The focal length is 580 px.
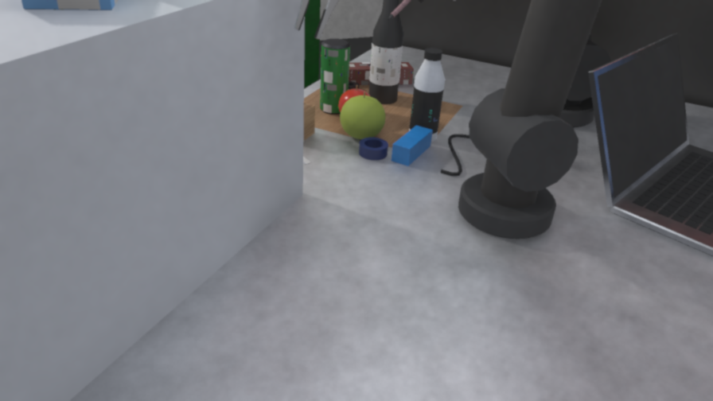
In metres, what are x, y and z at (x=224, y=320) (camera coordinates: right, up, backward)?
(-0.144, -0.131, -0.637)

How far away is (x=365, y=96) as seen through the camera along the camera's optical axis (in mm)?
1015

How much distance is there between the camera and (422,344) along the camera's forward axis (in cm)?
62.2

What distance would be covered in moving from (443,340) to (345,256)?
0.580 ft

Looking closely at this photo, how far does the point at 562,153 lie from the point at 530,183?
0.054m

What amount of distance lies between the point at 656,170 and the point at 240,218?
69.5 cm

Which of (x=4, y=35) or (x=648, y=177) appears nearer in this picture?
(x=4, y=35)

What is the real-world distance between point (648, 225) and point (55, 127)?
76.5cm

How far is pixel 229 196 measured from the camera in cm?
68.8

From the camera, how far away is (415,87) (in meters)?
1.005

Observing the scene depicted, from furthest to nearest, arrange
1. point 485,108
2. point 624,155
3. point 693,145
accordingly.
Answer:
point 693,145 > point 624,155 > point 485,108

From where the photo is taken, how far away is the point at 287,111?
758 millimetres

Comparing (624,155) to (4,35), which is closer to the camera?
(4,35)

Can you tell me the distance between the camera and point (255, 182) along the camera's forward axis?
28.89 inches

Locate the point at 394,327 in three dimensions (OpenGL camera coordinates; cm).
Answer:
(4.2, -14.0, -64.2)

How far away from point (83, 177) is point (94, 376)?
0.206 m

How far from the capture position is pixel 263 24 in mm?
654

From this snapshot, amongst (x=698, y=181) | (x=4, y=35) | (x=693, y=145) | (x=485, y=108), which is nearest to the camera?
(x=4, y=35)

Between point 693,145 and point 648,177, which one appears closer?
point 648,177

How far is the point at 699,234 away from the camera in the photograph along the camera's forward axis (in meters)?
0.815

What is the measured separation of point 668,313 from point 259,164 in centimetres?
52.1

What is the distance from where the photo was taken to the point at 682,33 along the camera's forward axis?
4.101 feet

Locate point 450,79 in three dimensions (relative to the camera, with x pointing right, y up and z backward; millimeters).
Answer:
(214, 274, -1327)
